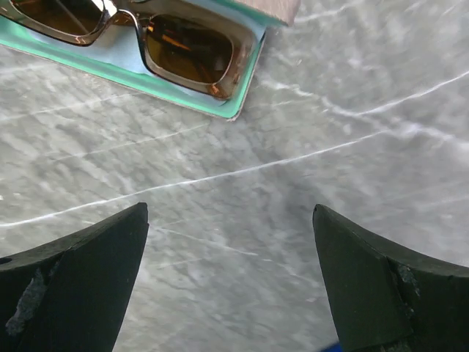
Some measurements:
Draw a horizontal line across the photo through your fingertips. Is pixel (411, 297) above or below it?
Below.
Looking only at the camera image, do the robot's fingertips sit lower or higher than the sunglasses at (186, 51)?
Lower.
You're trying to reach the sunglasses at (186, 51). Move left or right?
Left.
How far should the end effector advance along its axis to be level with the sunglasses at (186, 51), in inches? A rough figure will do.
Approximately 3 in.
